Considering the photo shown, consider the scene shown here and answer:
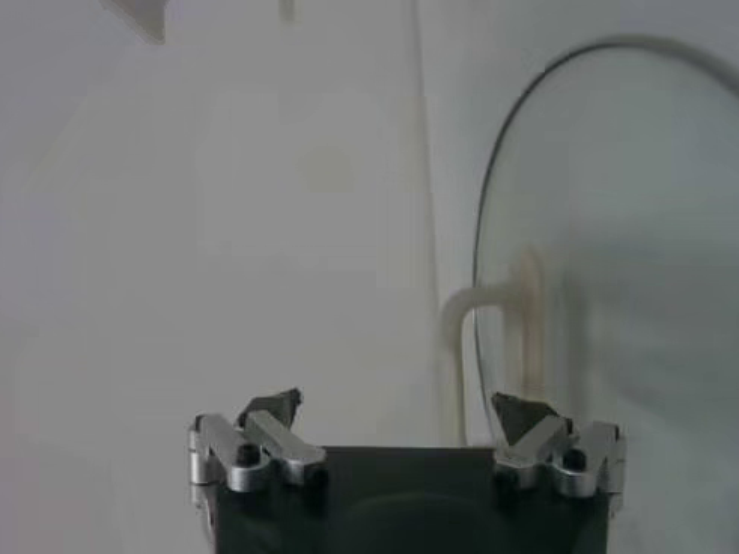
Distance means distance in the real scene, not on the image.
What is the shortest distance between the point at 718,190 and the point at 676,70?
0.044m

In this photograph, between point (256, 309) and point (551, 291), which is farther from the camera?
point (256, 309)

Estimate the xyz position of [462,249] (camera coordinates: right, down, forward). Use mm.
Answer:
(76, -22, 401)

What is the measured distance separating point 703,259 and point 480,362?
0.227 meters

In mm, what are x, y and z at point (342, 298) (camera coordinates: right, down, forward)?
(-27, 22, 497)

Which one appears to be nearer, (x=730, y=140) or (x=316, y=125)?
(x=730, y=140)

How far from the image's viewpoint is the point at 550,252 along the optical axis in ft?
0.841

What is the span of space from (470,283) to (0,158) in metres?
0.426

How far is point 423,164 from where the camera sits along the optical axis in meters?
0.481

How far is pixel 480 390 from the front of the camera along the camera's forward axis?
15.55 inches

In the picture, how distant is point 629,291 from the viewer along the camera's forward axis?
194 mm

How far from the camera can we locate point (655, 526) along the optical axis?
193mm

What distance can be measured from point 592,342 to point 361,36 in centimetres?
36.3

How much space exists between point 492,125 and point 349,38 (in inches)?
8.47

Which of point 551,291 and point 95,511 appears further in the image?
point 95,511

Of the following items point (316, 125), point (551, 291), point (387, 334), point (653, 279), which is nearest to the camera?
point (653, 279)

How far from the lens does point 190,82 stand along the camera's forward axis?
0.454 m

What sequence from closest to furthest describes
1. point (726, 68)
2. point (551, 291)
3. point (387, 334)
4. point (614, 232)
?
point (726, 68)
point (614, 232)
point (551, 291)
point (387, 334)

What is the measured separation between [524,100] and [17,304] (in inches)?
18.92

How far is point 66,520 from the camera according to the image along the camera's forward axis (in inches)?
20.09

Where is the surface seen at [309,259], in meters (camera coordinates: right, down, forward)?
(-0.059, -0.017, 0.488)

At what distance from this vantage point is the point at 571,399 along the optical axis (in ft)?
0.815

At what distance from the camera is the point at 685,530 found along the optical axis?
0.578 feet
